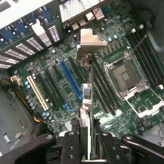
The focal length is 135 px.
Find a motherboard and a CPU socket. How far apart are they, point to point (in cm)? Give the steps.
Motherboard: at (57, 92), depth: about 31.0 cm
CPU socket: at (126, 77), depth: about 31.8 cm
Difference in the image plane: about 16.5 cm
Depth difference = 31.8 - 31.0 = 0.8 cm
Straight-line distance = sqrt(difference in the image plane^2 + depth difference^2) = sqrt(16.5^2 + 0.8^2) = 16.5 cm
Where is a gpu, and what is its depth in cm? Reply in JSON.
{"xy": [86, 102], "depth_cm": 14.6}
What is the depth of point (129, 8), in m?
0.313
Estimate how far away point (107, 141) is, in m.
0.094
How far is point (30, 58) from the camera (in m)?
0.312
